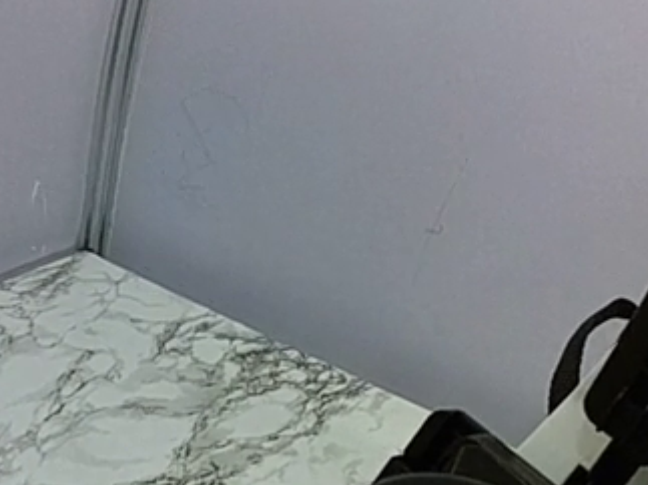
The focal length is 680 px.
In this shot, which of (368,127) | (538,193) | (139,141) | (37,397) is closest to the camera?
(37,397)

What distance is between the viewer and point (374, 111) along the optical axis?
2.402ft

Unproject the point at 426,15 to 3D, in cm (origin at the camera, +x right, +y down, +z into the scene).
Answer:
(10.5, -24.1, 68.5)

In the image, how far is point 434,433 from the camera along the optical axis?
190mm

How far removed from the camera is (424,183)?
0.72m

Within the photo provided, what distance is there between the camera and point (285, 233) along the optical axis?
810 mm

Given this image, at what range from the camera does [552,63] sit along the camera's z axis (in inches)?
25.24

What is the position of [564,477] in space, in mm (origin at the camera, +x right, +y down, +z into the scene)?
(71, 68, 181)

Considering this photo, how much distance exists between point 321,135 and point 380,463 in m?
0.37

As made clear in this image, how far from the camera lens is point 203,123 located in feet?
2.71

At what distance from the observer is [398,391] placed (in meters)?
0.79

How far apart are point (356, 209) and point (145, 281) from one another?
28.2 cm

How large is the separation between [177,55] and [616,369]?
76.3 cm

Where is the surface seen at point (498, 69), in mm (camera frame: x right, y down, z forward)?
(176, -180, 665)

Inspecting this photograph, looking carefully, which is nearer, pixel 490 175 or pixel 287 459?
pixel 287 459

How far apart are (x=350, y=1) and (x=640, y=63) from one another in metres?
0.31

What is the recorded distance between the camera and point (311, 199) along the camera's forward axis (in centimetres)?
78.6

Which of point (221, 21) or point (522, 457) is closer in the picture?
point (522, 457)

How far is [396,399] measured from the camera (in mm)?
714

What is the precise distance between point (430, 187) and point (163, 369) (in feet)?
1.11

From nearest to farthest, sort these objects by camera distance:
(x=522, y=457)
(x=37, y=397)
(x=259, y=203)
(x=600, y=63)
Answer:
1. (x=522, y=457)
2. (x=37, y=397)
3. (x=600, y=63)
4. (x=259, y=203)

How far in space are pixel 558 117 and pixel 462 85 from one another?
10.5 centimetres

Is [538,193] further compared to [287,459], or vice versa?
[538,193]
